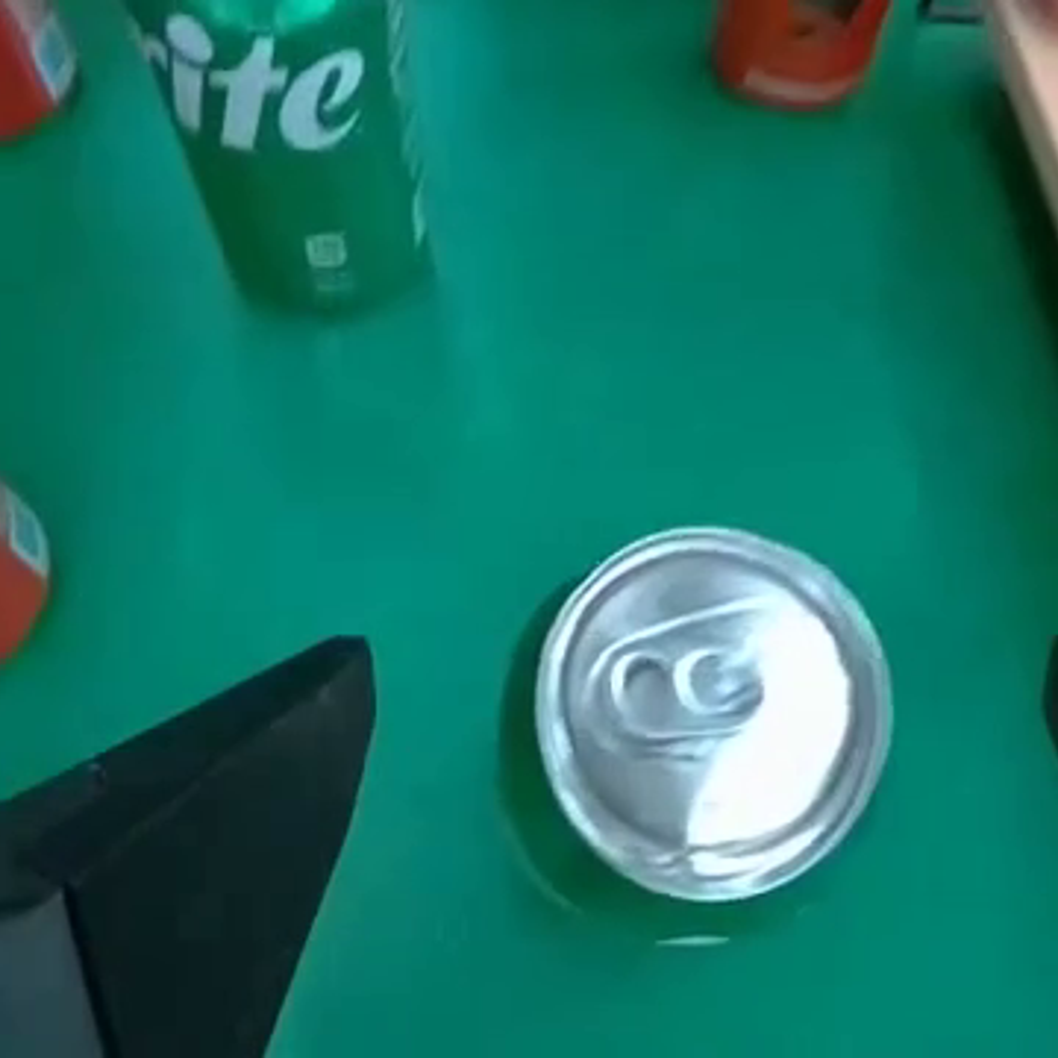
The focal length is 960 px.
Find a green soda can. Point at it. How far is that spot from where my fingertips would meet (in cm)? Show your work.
Where the fingertips would meet: at (730, 682), depth ≈ 10.9 cm
Green soda can: at (277, 69), depth ≈ 22.0 cm
Ahead = object depth − fingertip depth = 22.0 − 10.9 = 11.1 cm
Right of the fingertips ≈ -9.4 cm
Down from the fingertips ≈ -12.3 cm
Straight-line distance = √(ahead² + right² + down²) = √(11.1² + (-9.4)² + (-12.3)²) = 19.0 cm
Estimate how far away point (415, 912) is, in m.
0.23
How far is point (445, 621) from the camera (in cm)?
26.7
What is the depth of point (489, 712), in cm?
25.8
